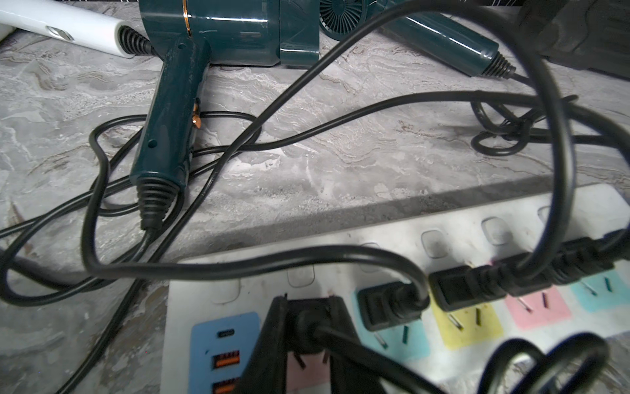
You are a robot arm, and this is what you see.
**Using depth, how far is the point at 244,177 from the black plug located at 308,323? Give it in m.**
0.122 metres.

**Using depth, how far is the point at 430,252 from the point at 82,196? Give it in m.**
0.238 metres.

**Using depth, how far is the point at 424,20 from the point at 255,363? Give it in m.**
0.287 metres.

**Using depth, how far is the point at 51,115 from the point at 139,322? Give it in m.**
0.195 metres.

**distance from camera to the point at 51,115? Give it in m.**
0.194 metres.

**Quick one: depth of the black plug located at 308,323? Give it in m.**
0.079 metres.

